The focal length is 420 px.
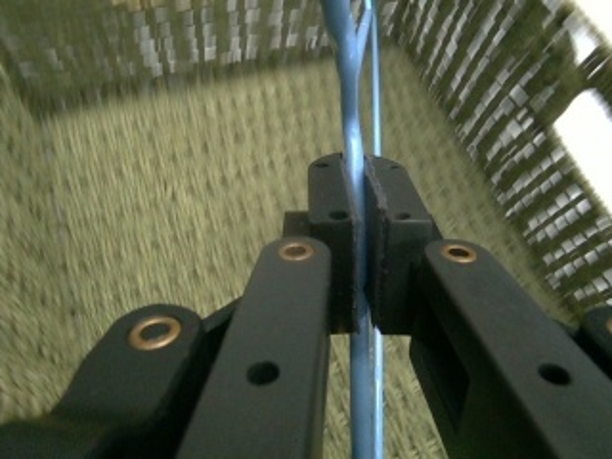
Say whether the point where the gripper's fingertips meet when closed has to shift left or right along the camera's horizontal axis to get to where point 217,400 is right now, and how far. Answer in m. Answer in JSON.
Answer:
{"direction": "left", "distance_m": 0.022}

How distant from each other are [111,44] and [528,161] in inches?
9.94

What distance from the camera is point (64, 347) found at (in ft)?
0.672

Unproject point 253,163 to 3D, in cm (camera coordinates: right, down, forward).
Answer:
(-3.1, -3.9, 25.1)

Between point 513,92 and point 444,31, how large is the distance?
0.228 feet

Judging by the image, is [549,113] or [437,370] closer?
[437,370]

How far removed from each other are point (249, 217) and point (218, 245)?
0.077ft

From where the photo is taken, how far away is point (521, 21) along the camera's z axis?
20.2 centimetres

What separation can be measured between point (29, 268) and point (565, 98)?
264 mm

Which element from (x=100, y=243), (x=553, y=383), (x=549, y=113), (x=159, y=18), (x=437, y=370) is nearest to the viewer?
(x=553, y=383)

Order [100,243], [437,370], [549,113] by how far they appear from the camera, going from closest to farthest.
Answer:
[437,370], [549,113], [100,243]

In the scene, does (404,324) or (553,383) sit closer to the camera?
(553,383)

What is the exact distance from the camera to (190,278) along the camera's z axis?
0.220 metres

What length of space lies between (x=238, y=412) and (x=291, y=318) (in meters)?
0.018

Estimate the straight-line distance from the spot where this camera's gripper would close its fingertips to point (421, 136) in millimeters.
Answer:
184

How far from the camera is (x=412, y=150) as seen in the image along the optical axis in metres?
0.264

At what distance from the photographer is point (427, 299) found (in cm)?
7.9

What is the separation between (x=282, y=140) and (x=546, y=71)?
0.485 ft

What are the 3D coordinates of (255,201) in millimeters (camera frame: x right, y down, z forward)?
(-29, -16, 241)

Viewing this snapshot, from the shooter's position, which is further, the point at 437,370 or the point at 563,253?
the point at 563,253

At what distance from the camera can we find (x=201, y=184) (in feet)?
0.797

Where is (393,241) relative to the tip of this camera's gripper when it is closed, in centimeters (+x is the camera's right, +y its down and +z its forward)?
(0.7, 0.7, -2.1)

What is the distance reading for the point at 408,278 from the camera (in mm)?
88

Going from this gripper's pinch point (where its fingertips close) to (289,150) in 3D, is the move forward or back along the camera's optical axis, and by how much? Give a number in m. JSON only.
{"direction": "forward", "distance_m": 0.148}

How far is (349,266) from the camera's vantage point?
90 millimetres

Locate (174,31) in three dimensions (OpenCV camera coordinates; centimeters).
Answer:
(-8.0, -12.1, 25.8)

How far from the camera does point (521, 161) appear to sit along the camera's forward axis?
0.756ft
